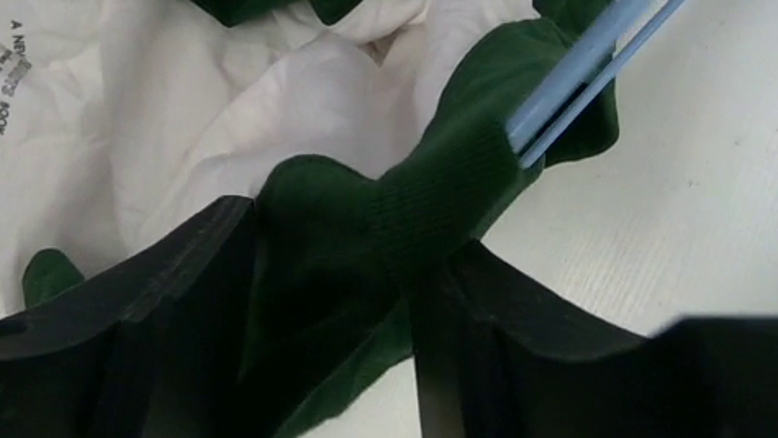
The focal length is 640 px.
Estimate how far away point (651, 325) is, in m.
0.37
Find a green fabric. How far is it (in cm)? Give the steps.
Position in the image: (51, 274)
Opposite edges: (23, 288), (70, 261)
Apparent size = sqrt((70 - 23)**2 + (288 - 261)**2) = 54 px
Real size ~ 3.3 cm
Depth = focal length * real size / apparent size = 640 * 3.3 / 54 = 39.1 cm
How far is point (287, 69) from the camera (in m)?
0.34
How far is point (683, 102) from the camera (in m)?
0.38
